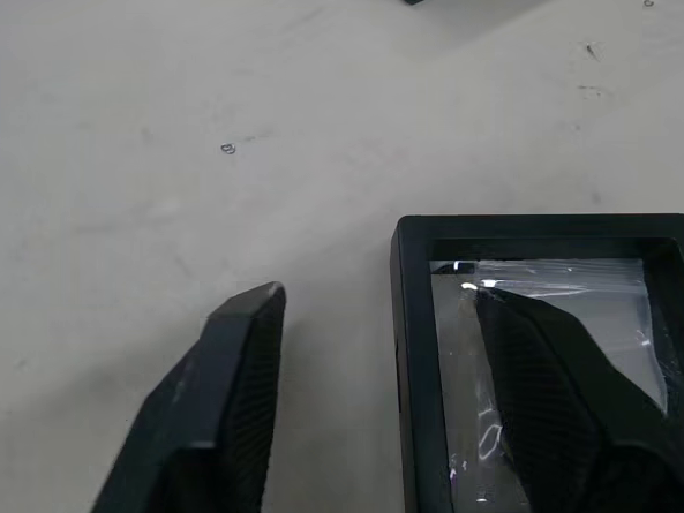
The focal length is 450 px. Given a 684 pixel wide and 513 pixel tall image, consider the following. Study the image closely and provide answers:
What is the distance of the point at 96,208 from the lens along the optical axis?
0.398 feet

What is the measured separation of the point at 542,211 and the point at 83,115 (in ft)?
0.442

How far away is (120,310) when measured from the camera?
0.358 feet

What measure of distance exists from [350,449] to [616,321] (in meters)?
0.067

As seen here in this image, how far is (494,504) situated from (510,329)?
0.035 meters

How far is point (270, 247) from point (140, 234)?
3.4 cm

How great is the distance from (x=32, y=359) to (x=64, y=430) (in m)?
0.019

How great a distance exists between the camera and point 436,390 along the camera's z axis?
0.087 metres

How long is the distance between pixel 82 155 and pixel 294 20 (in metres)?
0.081

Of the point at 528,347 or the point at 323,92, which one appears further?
the point at 323,92

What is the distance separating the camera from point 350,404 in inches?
3.86

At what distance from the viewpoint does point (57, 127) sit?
0.133 metres

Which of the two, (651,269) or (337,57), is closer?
(651,269)

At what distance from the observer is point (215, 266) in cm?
11.4

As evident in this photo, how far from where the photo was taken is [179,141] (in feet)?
0.430

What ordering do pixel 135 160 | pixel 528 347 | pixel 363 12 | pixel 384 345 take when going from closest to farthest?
pixel 528 347 < pixel 384 345 < pixel 135 160 < pixel 363 12

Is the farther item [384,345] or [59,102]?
[59,102]

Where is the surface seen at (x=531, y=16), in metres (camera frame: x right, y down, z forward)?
(0.066, -0.084, 0.157)

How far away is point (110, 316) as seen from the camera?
10.9cm

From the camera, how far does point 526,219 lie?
4.05 inches

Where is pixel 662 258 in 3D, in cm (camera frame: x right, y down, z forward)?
(7.4, 0.1, 10.3)

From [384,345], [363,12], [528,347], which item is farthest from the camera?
[363,12]

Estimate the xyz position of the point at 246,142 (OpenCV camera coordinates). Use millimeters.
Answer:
(-28, -33, 131)
